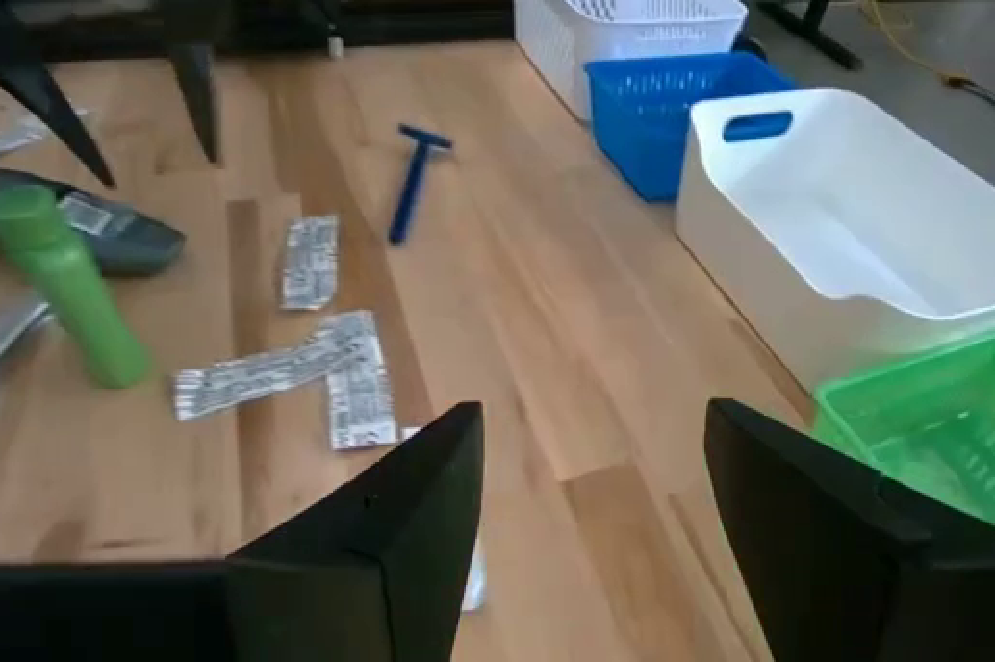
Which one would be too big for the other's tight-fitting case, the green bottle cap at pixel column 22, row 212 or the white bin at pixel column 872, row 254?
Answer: the white bin
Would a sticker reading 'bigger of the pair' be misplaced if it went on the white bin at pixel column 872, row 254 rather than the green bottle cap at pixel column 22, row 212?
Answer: no
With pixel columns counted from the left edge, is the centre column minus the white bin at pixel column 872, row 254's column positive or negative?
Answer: negative
